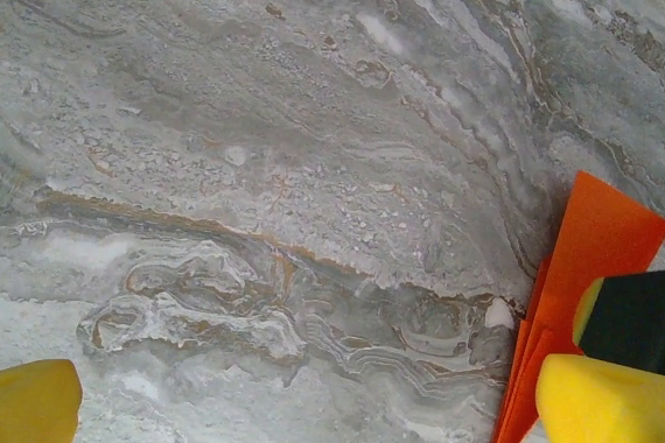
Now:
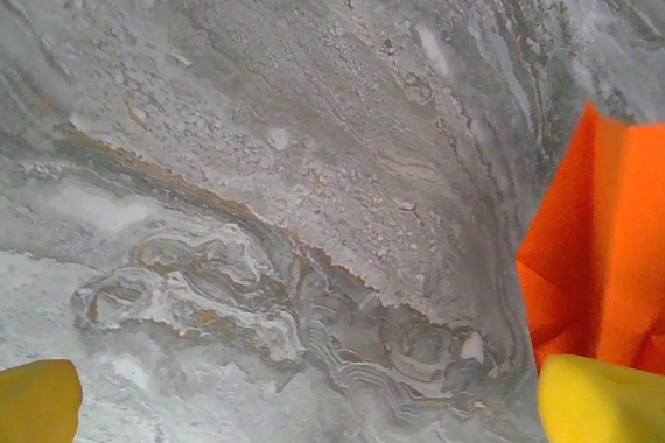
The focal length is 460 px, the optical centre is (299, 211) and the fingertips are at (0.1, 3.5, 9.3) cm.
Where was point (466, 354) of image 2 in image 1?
[491, 323]
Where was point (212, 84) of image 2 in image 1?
[163, 123]
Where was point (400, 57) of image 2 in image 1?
[346, 50]
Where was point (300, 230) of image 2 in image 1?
[275, 233]
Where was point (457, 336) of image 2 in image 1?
[475, 306]
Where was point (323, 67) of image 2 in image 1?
[267, 80]
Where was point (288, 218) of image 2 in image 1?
[261, 225]
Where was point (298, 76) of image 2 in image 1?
[243, 95]
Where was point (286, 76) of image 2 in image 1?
[231, 98]
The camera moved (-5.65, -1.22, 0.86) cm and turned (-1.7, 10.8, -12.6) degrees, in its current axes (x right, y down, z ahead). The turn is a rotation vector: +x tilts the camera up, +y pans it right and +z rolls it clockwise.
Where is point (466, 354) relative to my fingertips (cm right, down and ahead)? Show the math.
Same point in image 1: (491, 323)
Lens distortion: small
With the camera's turn undone = (491, 323) rotated by (1.7, -10.8, 12.6) degrees = (370, 331)
Parallax in x = 370 - 466 = -96 px
Pixels from centre = 370 - 299 = 71 px
Depth = (focal length * move right - pixels from centre * move ahead) / parallax = (460 * (-5.65) - 71 * 0.86) / (-96) = (-2599 - 61.06) / (-96) = -2660.06 / (-96) = 27.7 cm
Right of the camera = (x - centre x) * depth / focal length = (466 - 299) * 27.7 / 460 = 10.1 cm
Down from the camera = (y - centre y) * depth / focal length = (354 - 211) * 27.7 / 460 = 8.6 cm
From the fingertips = (right, down, depth) - fingertips = (10.1, 8.6, 27.7) - (0.1, 3.5, 9.3) = (10.0, 5.1, 18.4) cm
Between the fingers? no
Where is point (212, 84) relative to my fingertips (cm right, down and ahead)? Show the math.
Same point in image 1: (163, 123)
Lens distortion: small
With the camera's turn undone = (163, 123) rotated by (1.7, -10.8, 12.6) degrees = (88, 62)
Parallax in x = 88 - 212 = -124 px
Pixels from centre = 88 - 299 = -211 px
Depth = (focal length * move right - pixels from centre * move ahead) / parallax = (460 * (-5.65) - (-211) * 0.86) / (-124) = (-2599 - (-181.46)) / (-124) = -2417.54 / (-124) = 19.5 cm
Right of the camera = (x - centre x) * depth / focal length = (212 - 299) * 19.5 / 460 = -3.7 cm
Down from the camera = (y - centre y) * depth / focal length = (84 - 211) * 19.5 / 460 = -5.4 cm
From the fingertips = (right, down, depth) - fingertips = (-3.7, -5.4, 19.5) - (0.1, 3.5, 9.3) = (-3.8, -8.9, 10.2) cm
Between the fingers? no
